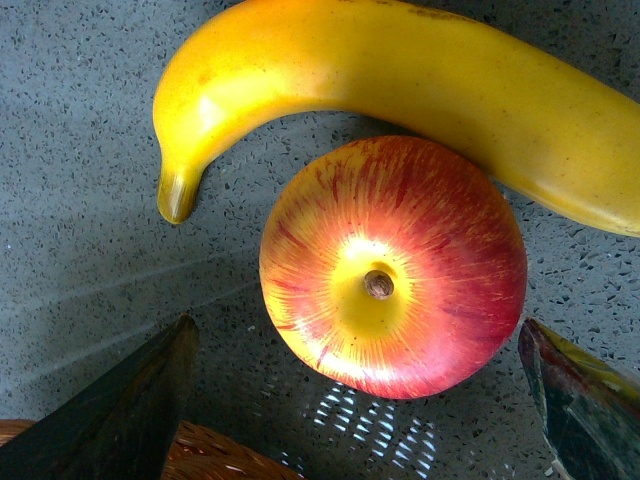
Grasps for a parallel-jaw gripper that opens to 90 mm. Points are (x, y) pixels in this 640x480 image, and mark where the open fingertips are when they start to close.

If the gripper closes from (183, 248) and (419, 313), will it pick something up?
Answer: No

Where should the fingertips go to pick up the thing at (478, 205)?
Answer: [[292, 158], [507, 365]]

